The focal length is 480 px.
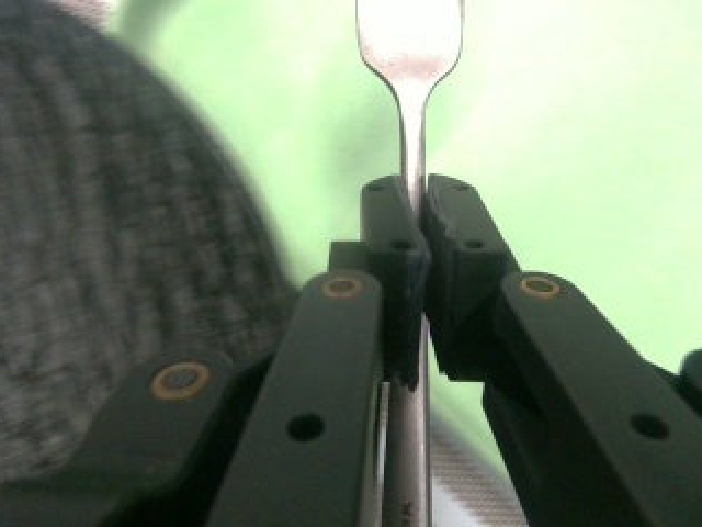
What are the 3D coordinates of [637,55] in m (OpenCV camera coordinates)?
(0.101, -0.073, 0.161)

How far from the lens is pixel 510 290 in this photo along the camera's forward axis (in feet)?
0.251

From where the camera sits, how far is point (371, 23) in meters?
0.105

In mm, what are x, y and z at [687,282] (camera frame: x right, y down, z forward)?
(120, 7, 162)

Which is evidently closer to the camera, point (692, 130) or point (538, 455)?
point (538, 455)

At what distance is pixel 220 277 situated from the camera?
0.409 feet

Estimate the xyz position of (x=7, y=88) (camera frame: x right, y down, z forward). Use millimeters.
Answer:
(-84, -43, 122)

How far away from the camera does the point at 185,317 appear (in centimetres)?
12.6

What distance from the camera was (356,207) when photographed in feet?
0.482

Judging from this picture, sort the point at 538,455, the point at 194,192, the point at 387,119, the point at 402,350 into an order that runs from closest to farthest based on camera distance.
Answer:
the point at 538,455 < the point at 402,350 < the point at 194,192 < the point at 387,119

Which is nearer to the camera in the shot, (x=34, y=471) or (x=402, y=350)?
(x=402, y=350)

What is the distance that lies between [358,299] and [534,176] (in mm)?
105

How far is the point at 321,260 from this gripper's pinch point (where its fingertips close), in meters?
0.043

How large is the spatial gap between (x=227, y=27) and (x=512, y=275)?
115mm

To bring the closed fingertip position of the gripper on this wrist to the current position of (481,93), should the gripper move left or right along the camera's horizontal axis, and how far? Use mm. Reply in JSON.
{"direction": "right", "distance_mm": 31}

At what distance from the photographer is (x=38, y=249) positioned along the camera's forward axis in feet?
0.415

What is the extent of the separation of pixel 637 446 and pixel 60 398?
0.433 feet

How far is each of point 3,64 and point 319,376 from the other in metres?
0.118

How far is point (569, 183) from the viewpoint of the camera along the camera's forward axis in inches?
6.17

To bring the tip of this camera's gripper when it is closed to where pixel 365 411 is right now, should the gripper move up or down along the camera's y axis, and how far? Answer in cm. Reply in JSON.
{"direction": "down", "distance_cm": 2.2}

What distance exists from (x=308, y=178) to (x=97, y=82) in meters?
0.058

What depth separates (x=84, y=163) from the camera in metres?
0.125

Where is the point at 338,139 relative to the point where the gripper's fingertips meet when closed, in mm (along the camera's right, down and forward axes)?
(-15, -34, 40)

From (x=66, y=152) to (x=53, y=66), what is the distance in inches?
0.81

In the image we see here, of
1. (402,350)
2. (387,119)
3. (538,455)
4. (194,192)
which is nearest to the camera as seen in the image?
(538,455)

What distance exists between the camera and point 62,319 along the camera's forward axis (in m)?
0.127

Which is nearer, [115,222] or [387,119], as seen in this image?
[115,222]
